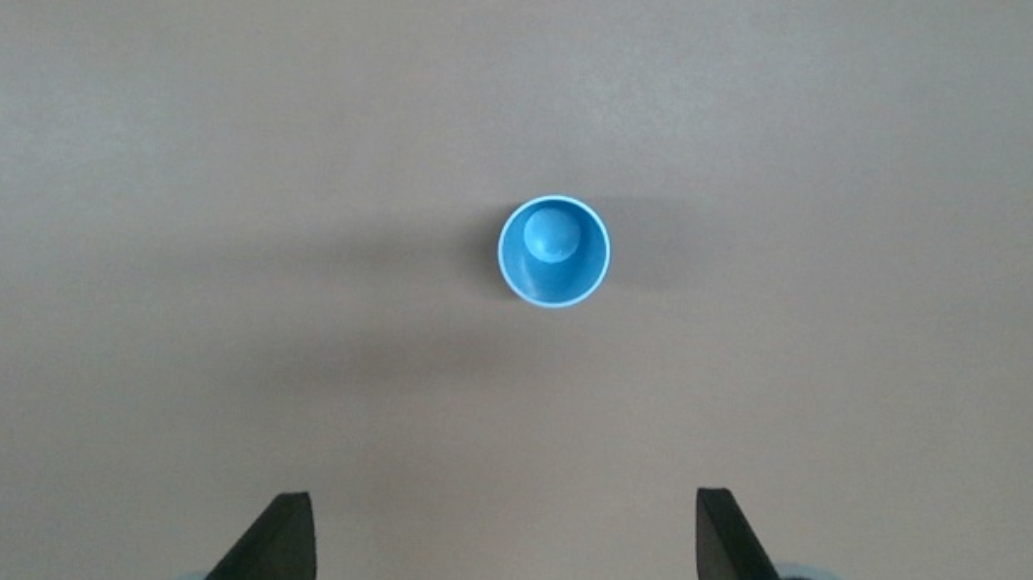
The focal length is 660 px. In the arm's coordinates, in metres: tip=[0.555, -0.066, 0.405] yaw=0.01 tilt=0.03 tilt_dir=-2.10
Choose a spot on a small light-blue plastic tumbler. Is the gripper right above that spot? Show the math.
Small light-blue plastic tumbler: at (554, 241)
Going straight down, the gripper lands at: (539, 265)
Gap right in the picture ≈ 0.012 m
Gap up in the picture ≈ 0.019 m
Picture right, in the arm's axes = (cos(yaw), sin(yaw)) = (cos(0.01), sin(0.01)) = (1.000, 0.010)
Picture up, in the arm's axes = (-sin(yaw), cos(yaw)) = (-0.010, 1.000)
Move = gap right * picture right + gap up * picture up = 0.012 * (1.000, 0.010) + 0.019 * (-0.010, 1.000) = (0.012, 0.019) m
New position = tip + move = (0.555, -0.066) + (0.012, 0.019) = (0.567, -0.047) m
Distance to move = sqrt(0.012^2 + 0.019^2) = 0.022 m
Lined up (within 0.02 m)? 0.022 >= 0.02, so no
